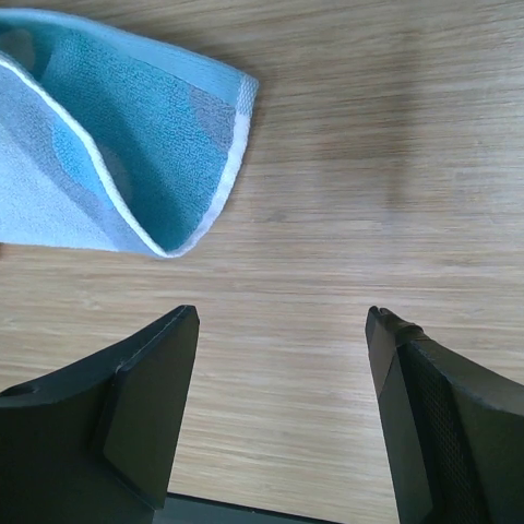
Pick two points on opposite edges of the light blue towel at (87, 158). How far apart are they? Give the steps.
Real size ≈ 10.1 cm
Opposite edges: (80, 247), (99, 24)
Apparent size = √((99 − 80)² + (247 − 24)²) = 224 px
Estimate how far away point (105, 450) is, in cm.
7.5
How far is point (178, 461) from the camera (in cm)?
32.3
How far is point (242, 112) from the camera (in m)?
0.17
